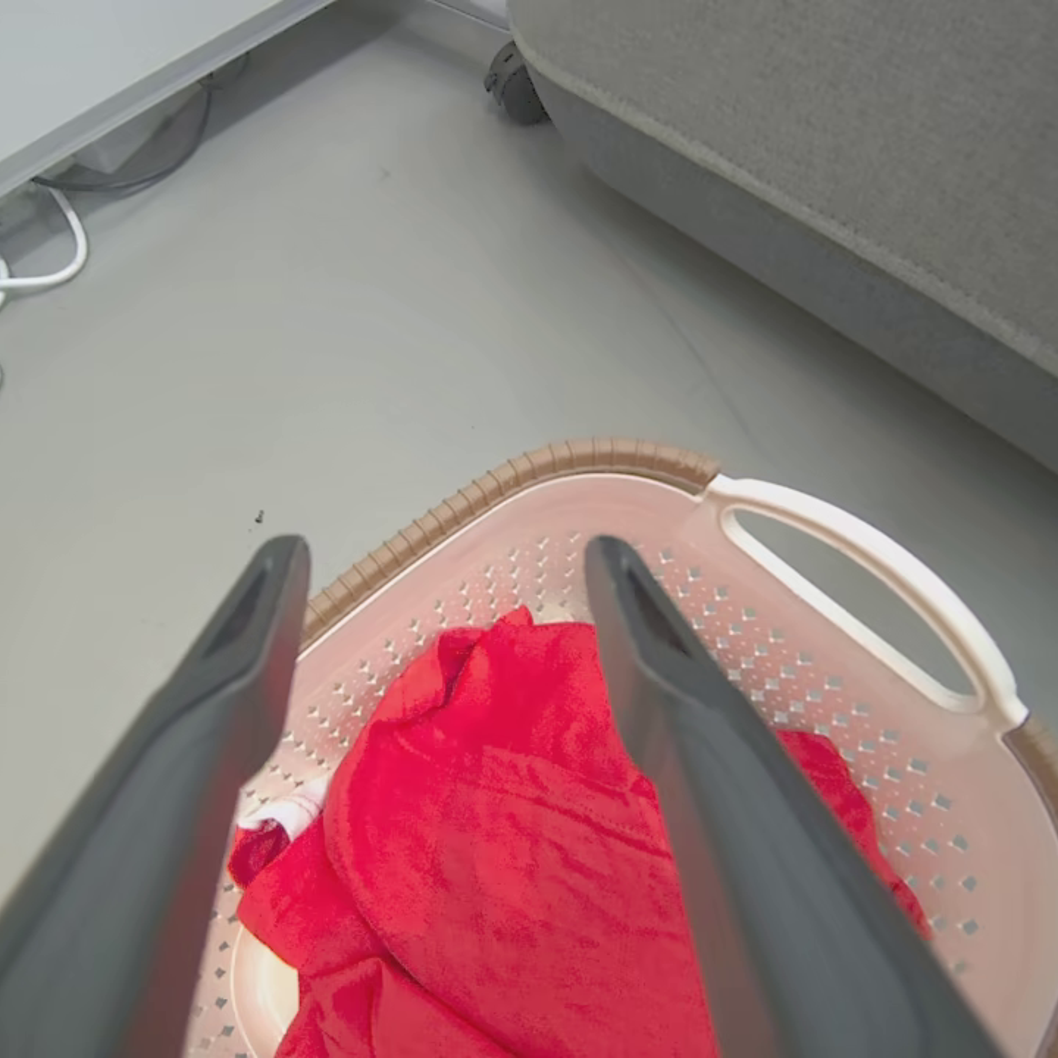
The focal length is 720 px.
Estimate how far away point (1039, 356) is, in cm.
30.6
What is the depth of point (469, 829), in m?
0.260
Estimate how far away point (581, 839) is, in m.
0.246
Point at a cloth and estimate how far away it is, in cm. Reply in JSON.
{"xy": [466, 908], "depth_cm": 24.9}
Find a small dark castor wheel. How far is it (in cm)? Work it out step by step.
Location: (506, 83)
Edges: (496, 56), (527, 124)
Span in pixels = √((527 − 496)² + (124 − 56)²) = 75 px
Actual span ≈ 6.0 cm
Depth = focal length × actual span ÷ span in pixels = 720 × 6.0 ÷ 75 = 57.6 cm
